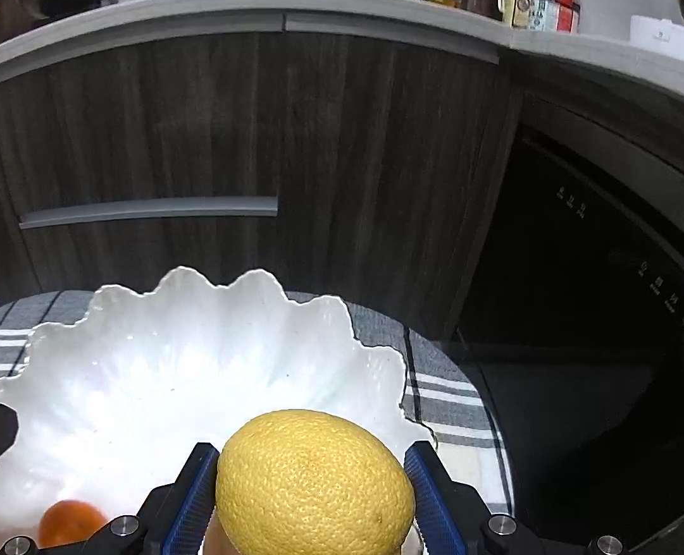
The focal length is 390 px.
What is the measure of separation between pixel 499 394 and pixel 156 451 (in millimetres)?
614

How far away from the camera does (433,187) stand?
2.350 feet

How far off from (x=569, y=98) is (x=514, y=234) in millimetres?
263

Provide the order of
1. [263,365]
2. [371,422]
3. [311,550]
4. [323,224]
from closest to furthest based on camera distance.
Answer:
[311,550] → [371,422] → [263,365] → [323,224]

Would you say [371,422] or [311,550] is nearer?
[311,550]

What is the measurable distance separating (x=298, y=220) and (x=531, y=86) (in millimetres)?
497

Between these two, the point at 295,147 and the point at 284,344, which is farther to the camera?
the point at 295,147

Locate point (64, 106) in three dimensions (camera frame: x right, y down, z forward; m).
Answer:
(-0.495, -0.349, 0.540)

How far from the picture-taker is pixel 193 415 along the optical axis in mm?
256

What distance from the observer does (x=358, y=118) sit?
63.4 centimetres

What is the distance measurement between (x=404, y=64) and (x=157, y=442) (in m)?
0.635

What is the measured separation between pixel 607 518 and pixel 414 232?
606 millimetres

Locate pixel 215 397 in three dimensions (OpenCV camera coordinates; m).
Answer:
(-0.094, 0.088, 0.270)

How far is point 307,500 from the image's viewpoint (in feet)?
0.259

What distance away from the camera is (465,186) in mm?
717

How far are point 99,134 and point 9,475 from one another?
0.631 meters

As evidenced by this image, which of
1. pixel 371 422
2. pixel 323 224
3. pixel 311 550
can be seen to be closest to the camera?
pixel 311 550

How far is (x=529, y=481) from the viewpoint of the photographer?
0.513 m

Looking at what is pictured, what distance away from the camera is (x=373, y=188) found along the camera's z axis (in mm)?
712

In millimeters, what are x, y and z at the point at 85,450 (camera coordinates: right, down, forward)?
(-182, 116, 212)

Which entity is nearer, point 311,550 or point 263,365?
point 311,550

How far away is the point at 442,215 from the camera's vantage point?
75.1cm

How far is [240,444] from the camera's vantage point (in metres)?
0.097
